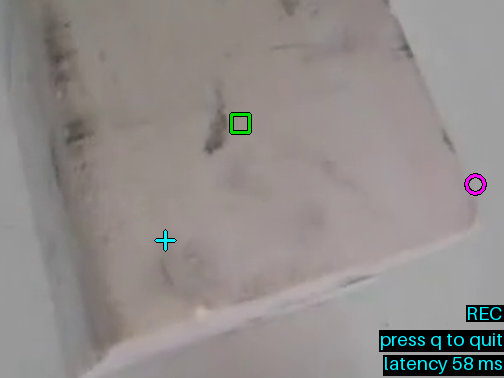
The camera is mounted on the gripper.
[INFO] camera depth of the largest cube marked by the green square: 16.6 cm
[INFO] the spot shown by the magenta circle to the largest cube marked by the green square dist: 12.6 cm
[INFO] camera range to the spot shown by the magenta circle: 27.0 cm
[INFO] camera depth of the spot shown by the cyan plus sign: 15.7 cm
